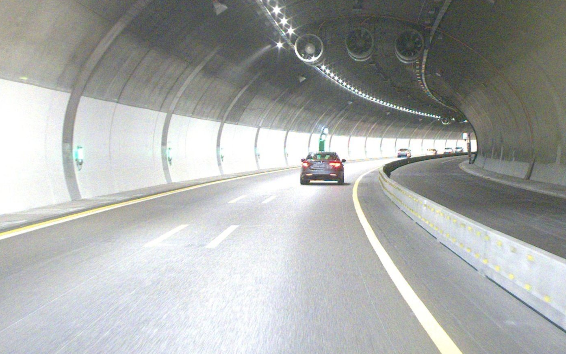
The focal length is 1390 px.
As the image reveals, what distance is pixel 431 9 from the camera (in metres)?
64.0

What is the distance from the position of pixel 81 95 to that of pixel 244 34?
21.6 m

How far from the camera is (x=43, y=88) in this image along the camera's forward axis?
3401 cm

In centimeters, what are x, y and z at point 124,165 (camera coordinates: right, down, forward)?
(-533, -40, 4696)

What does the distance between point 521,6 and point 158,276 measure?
36.3m

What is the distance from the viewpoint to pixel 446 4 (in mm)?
59807

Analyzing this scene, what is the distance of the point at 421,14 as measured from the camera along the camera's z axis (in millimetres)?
66889

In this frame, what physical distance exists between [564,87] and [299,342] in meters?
47.7

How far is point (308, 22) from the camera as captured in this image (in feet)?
224

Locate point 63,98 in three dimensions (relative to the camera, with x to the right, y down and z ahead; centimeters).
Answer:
(-578, -204, 3672)

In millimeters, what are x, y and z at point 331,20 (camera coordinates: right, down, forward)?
(2441, -7877, 70292)

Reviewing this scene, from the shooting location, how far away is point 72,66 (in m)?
36.3

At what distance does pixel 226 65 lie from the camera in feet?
208

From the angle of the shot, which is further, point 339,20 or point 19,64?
point 339,20

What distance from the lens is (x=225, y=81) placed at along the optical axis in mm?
67606

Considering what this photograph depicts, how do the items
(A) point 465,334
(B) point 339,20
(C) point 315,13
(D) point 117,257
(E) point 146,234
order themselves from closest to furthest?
1. (A) point 465,334
2. (D) point 117,257
3. (E) point 146,234
4. (C) point 315,13
5. (B) point 339,20

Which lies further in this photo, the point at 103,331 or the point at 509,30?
the point at 509,30

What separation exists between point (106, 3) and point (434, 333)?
24.7 metres

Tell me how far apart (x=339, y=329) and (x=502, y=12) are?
144 ft

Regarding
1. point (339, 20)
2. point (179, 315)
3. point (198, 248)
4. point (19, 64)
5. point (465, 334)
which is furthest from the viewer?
point (339, 20)

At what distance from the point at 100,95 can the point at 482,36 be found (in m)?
28.7

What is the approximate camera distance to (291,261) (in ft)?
60.8

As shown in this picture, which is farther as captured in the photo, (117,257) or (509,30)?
(509,30)
